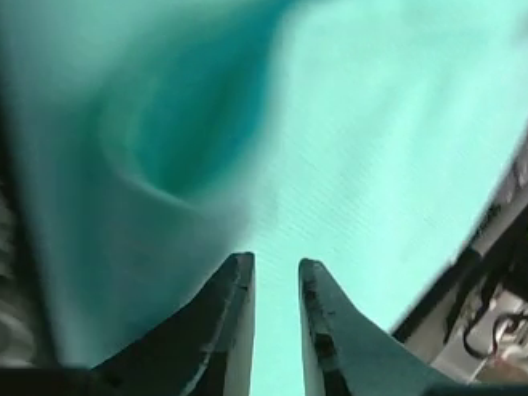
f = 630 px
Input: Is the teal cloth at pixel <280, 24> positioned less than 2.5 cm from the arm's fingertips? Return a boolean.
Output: False
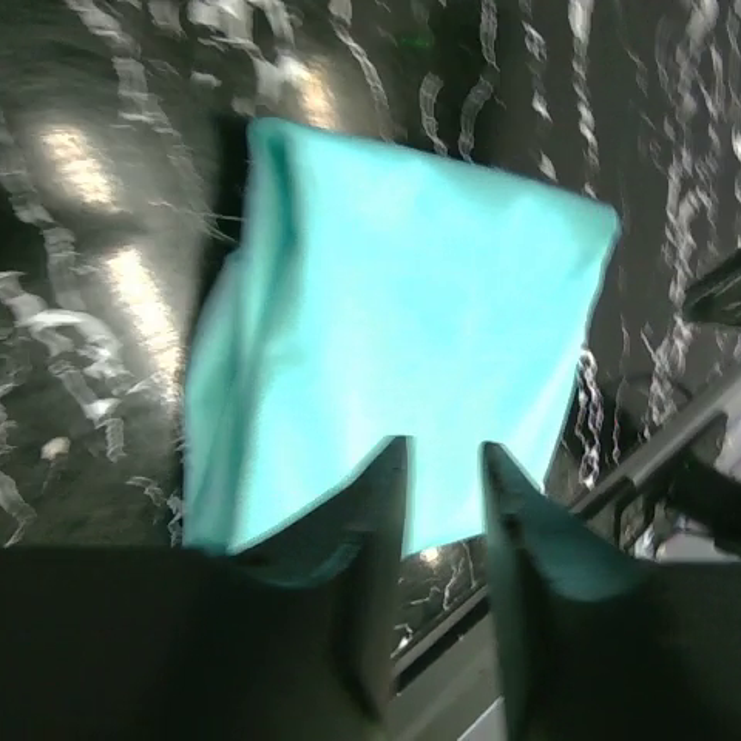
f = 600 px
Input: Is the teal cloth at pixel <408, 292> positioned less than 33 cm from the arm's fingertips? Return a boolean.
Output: True
